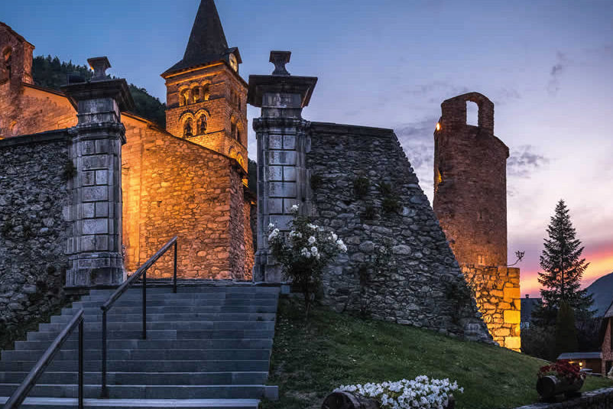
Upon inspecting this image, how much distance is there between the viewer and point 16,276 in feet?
32.6

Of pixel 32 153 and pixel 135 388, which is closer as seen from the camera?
pixel 135 388

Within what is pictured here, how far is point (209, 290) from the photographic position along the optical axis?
8.79m

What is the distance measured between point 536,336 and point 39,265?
27.7 metres

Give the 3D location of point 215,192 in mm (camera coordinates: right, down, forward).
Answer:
(-3087, -413, 18401)

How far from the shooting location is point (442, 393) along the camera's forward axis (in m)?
4.34

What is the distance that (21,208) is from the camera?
34.1 ft

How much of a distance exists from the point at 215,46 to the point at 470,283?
88.5ft

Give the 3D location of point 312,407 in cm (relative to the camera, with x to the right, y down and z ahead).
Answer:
(5, 187, 503)

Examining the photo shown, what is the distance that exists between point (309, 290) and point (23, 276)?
5558 mm

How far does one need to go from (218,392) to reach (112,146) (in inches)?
244

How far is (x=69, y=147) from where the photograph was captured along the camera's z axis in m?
10.5

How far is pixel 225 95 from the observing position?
33.3 metres

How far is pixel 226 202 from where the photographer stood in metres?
18.2

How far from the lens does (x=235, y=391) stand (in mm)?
5482

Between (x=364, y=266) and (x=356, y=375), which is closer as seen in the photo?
(x=356, y=375)

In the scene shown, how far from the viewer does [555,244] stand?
1574 inches

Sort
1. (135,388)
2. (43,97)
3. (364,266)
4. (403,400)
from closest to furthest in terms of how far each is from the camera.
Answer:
1. (403,400)
2. (135,388)
3. (364,266)
4. (43,97)

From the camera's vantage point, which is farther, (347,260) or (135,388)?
(347,260)

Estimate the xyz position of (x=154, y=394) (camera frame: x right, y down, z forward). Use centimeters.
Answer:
(-155, 193, 552)

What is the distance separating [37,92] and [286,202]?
59.5 feet

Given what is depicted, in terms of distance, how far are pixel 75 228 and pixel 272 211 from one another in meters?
3.70

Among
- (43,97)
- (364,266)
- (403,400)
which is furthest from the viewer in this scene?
(43,97)
